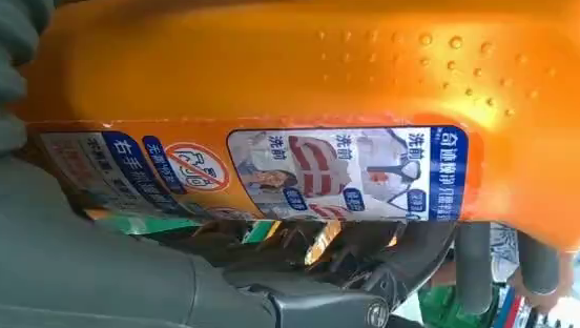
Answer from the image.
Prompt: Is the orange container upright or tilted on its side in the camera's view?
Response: On its side

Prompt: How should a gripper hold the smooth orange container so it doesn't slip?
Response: Grip it firmly and evenly around its body, without squeezing hard enough to dent it.

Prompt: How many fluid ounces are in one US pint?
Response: 16 fluid ounces

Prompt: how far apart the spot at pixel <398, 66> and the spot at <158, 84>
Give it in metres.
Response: 0.057

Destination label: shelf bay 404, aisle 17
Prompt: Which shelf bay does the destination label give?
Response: Bay 404

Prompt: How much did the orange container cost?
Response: I can't tell, because the photo doesn't show what was paid for it.

